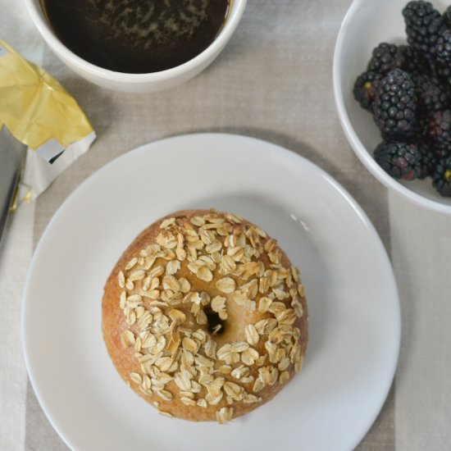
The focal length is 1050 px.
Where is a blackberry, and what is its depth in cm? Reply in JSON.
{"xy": [395, 106], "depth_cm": 49.6}
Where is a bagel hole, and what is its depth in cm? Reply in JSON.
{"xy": [214, 322], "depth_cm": 49.7}
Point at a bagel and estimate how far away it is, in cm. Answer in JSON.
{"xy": [205, 316], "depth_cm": 49.0}
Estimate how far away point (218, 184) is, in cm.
54.2
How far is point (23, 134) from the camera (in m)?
0.535
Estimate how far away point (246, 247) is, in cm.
49.6
